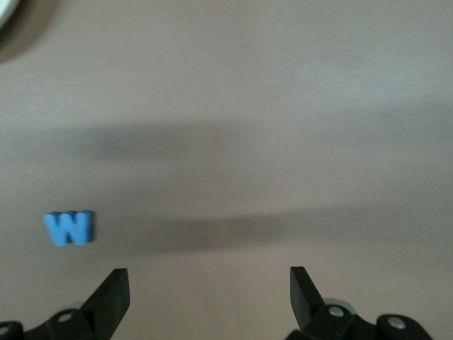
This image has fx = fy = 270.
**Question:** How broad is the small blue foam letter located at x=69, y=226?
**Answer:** 3.9 centimetres

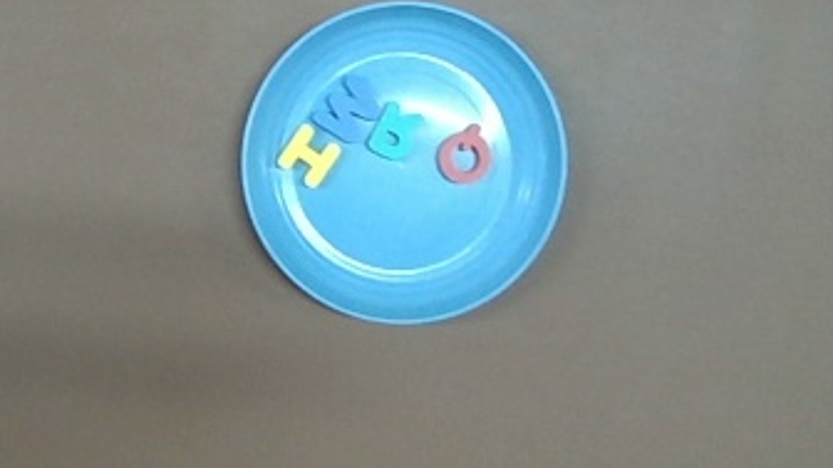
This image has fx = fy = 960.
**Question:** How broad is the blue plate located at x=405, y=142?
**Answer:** 19.8 centimetres

